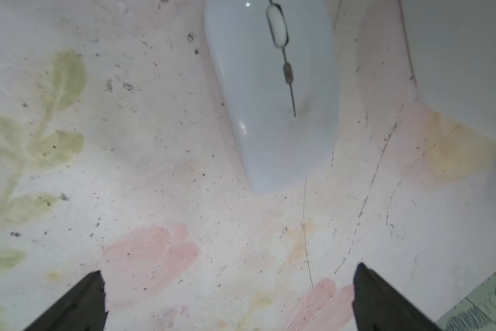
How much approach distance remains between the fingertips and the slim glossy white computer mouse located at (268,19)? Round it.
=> 0.05 metres
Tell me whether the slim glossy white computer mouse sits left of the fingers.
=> no
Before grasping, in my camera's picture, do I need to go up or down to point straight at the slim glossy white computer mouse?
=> up
